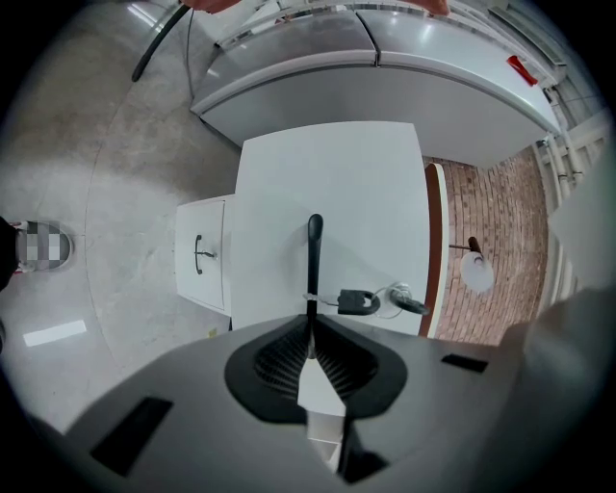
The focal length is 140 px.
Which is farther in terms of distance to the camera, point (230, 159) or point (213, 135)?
point (230, 159)

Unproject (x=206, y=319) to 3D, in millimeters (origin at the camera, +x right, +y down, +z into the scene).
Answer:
(-453, 321, 525)

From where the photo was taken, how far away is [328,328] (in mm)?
86

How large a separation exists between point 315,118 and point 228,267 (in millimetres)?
611

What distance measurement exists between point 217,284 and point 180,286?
224 mm

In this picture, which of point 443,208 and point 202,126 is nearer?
point 443,208

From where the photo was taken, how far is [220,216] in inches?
13.60

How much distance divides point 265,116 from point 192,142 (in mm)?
310

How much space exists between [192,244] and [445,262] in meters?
0.609

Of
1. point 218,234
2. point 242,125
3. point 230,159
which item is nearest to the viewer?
point 218,234

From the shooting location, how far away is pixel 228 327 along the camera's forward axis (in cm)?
63.5

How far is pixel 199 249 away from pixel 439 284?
0.555 metres

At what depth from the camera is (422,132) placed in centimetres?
42.6

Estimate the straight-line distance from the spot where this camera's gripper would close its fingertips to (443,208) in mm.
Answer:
225

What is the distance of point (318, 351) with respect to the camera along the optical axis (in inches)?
3.76

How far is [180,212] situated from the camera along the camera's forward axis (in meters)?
0.409

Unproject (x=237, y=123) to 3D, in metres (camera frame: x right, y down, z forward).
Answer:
(-0.304, -0.521, 0.470)

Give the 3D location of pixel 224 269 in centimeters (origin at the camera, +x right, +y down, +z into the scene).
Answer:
(-21.9, 5.9, 34.5)

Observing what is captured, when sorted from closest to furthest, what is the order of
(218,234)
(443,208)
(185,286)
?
1. (443,208)
2. (218,234)
3. (185,286)

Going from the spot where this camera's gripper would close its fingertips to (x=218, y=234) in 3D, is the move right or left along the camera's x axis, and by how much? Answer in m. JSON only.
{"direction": "left", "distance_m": 0.246}

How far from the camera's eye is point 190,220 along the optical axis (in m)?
0.389

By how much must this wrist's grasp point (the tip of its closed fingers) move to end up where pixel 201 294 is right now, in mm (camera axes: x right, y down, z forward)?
(-340, 94, 268)

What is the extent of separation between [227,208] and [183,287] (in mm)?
344

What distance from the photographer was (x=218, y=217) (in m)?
0.348

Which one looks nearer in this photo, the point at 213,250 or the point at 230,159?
the point at 213,250

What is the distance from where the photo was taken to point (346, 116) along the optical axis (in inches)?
17.25

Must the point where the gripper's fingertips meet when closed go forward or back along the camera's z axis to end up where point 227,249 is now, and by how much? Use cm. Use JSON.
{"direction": "forward", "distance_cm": 23.1}
